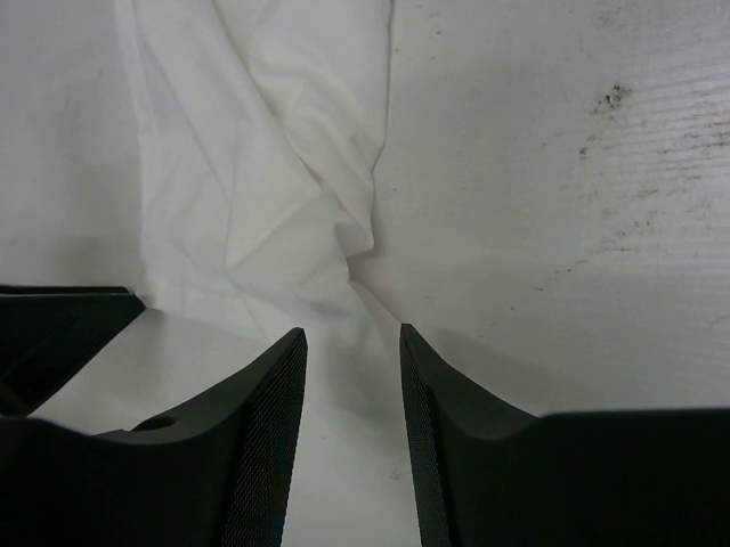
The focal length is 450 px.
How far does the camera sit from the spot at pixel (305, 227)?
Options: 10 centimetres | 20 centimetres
20 centimetres
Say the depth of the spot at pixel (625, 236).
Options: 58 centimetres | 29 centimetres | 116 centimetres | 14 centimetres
14 centimetres
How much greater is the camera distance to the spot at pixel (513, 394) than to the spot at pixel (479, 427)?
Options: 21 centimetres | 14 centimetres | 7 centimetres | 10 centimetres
10 centimetres
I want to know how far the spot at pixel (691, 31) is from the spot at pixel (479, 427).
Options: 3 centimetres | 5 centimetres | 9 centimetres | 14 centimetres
14 centimetres
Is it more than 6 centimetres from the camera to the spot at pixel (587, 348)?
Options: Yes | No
Yes
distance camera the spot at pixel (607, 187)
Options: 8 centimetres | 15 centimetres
15 centimetres
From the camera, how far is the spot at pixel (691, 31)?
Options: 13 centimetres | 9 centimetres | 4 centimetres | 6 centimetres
13 centimetres
